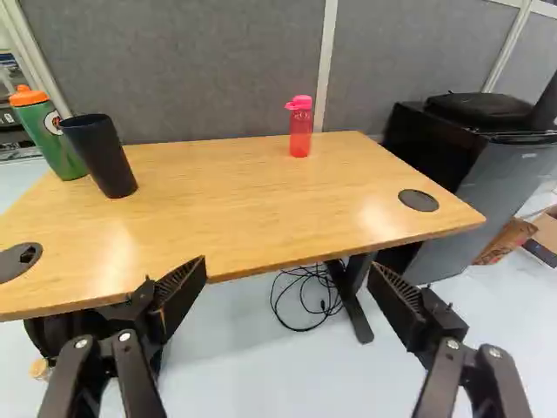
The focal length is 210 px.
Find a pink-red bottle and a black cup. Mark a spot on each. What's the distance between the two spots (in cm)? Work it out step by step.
Pink-red bottle: at (300, 104), depth: about 60.4 cm
Black cup: at (91, 134), depth: about 40.4 cm
Offset in the image plane: about 45.9 cm
Depth offset = 60.4 - 40.4 = 20.0 cm
Distance = sqrt(offset in the image plane^2 + depth offset^2) = sqrt(45.9^2 + 20.0^2) = 50.1 cm
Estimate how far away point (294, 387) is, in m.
0.75
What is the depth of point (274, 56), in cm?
70.6
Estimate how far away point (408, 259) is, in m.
0.93
